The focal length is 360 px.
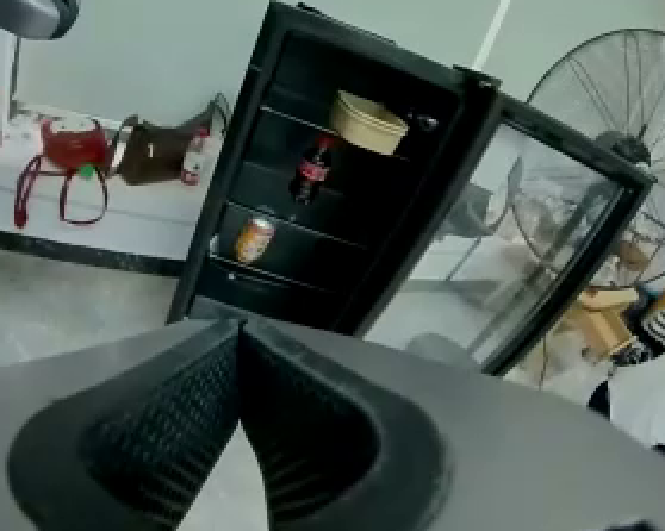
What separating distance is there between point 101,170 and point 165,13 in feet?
1.85

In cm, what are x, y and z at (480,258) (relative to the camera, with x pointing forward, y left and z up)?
(70.9, -28.2, 0.5)

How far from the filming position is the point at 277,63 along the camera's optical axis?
499mm

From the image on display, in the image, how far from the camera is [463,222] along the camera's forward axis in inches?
25.63

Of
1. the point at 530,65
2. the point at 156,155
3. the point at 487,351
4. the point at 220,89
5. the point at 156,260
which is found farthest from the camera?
the point at 530,65

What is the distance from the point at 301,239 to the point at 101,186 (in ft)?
2.24

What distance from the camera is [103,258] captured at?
117.4 centimetres

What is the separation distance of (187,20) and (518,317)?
1240 millimetres

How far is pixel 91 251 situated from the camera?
1135 millimetres

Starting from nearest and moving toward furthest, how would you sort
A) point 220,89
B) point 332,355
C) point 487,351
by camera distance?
point 332,355 → point 487,351 → point 220,89

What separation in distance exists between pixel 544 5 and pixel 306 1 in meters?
1.21

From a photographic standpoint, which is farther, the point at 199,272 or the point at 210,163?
the point at 210,163

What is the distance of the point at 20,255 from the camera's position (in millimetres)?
1023

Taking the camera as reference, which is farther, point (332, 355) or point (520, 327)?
point (520, 327)

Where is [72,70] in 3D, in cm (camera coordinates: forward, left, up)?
(85.1, 84.3, 60.3)

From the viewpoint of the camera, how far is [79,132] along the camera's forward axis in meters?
0.89

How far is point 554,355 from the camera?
79.61 inches

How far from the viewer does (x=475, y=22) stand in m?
1.30

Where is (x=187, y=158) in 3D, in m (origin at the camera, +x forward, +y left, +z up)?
(1.052, 0.462, 0.331)

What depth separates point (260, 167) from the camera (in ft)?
2.82

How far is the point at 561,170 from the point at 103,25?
1273 mm

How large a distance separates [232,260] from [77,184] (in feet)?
2.01

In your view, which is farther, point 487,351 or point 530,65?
point 530,65
